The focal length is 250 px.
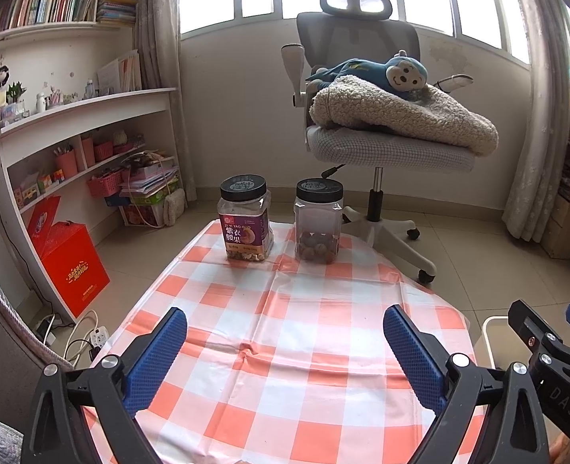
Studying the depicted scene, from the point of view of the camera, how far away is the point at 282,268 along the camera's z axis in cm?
51.0

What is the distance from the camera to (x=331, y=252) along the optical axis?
0.522 meters

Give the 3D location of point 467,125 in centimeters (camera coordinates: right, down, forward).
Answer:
(47.0, -28.2, 46.1)

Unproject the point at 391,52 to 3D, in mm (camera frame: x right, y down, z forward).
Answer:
(450, -765, 760)

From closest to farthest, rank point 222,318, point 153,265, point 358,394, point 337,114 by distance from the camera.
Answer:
point 358,394
point 222,318
point 337,114
point 153,265

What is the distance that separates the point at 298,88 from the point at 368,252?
0.622 metres

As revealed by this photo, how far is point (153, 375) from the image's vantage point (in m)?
0.067

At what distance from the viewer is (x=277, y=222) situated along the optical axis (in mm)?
1265

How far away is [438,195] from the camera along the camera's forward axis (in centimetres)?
125.3

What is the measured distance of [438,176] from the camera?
3.928 feet

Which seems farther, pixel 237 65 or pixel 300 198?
pixel 237 65

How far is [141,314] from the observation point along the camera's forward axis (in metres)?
0.400

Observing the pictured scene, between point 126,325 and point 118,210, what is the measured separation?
126.6 centimetres

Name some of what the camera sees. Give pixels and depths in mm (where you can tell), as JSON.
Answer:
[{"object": "red box", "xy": [72, 265]}, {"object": "labelled nut jar", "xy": [246, 221], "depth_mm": 486}, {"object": "orange-and-white checked tablecloth", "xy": [290, 337], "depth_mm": 366}, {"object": "clear jar", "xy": [318, 223]}]

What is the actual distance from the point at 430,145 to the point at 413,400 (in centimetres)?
53.9

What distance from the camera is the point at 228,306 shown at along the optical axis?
427 mm

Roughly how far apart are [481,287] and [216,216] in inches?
53.94

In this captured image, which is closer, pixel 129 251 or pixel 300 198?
pixel 300 198
